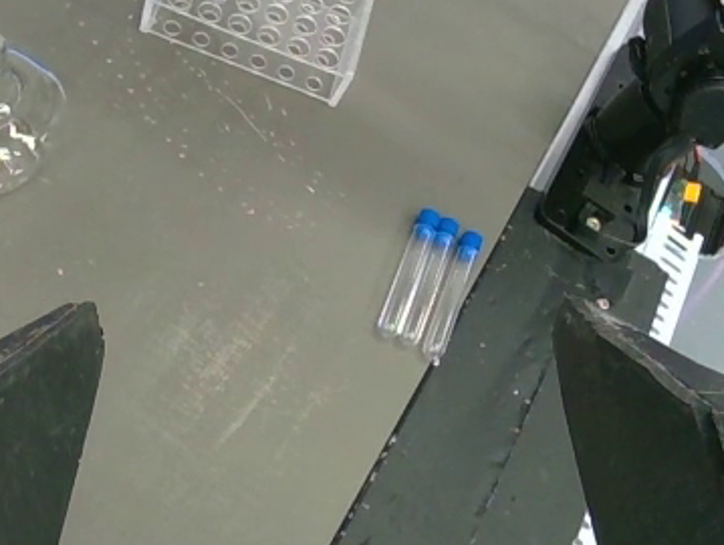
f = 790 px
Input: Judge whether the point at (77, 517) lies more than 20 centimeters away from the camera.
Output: Yes.
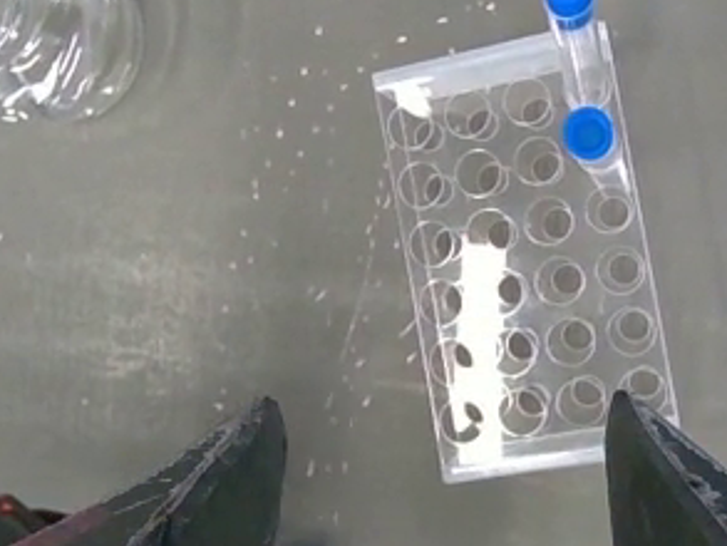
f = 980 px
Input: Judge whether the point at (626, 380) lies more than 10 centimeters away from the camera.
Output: Yes.
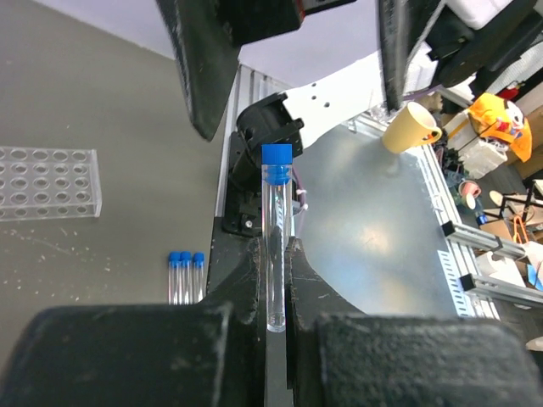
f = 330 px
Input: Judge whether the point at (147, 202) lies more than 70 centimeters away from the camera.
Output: No.
